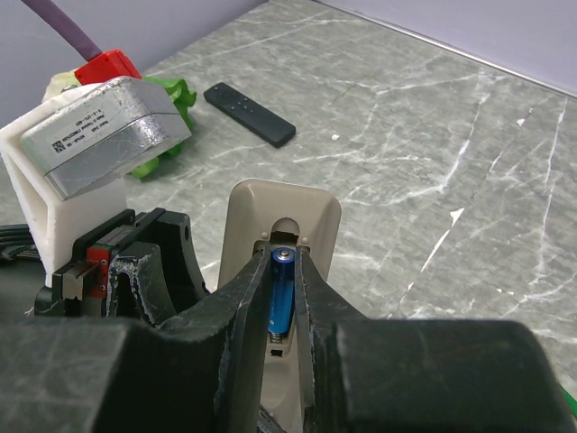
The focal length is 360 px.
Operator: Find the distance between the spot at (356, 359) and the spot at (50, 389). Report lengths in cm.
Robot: 2.6 cm
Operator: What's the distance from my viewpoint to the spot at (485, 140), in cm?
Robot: 45.3 cm
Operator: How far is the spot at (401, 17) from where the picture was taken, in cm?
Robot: 61.7 cm
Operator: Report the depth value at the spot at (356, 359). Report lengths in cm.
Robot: 3.1 cm
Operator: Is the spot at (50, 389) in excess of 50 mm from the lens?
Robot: No
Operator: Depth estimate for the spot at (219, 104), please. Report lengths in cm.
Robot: 48.9 cm
